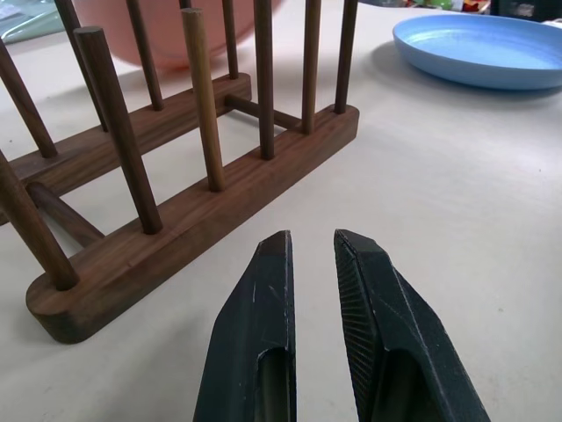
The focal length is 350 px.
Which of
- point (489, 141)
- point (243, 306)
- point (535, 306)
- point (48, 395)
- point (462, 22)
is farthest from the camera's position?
point (462, 22)

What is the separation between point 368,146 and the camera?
23.8 centimetres

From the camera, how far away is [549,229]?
17.7 centimetres

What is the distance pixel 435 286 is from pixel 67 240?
6.88 inches

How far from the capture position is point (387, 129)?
255 mm

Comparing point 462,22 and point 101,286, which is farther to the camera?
point 462,22

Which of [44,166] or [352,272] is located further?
[44,166]

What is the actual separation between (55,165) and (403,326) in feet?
0.660

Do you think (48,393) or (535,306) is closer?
(48,393)

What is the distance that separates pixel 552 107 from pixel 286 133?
23.8cm

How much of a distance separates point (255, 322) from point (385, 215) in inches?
5.40

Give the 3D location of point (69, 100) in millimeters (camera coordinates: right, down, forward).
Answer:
(-177, -95, 290)

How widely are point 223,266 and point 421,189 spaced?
0.123 metres

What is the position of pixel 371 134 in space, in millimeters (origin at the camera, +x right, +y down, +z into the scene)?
(68, -57, 250)

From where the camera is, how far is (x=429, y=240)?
171 mm

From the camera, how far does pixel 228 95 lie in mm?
269

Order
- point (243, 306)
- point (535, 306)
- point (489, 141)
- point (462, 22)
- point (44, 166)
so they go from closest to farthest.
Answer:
1. point (243, 306)
2. point (535, 306)
3. point (44, 166)
4. point (489, 141)
5. point (462, 22)

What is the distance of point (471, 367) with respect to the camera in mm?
123

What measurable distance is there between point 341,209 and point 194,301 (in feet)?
0.296

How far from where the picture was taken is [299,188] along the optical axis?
0.664 ft

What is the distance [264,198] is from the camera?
0.615ft

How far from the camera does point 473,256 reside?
16.3 cm

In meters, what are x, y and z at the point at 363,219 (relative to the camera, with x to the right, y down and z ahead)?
(0.044, 0.004, 0.183)
